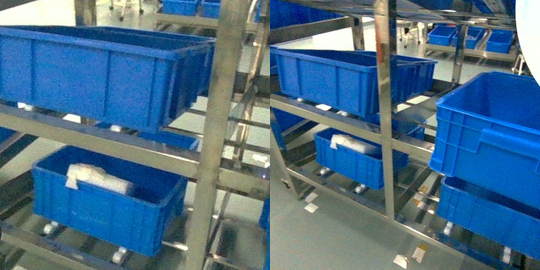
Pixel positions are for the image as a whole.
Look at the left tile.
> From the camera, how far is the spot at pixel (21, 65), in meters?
0.858m
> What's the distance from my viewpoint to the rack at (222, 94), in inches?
24.6in
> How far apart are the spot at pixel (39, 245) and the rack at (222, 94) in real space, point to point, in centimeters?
70.3cm
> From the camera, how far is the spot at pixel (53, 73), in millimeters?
832mm
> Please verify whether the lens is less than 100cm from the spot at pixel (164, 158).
yes
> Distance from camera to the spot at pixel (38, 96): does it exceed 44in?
no
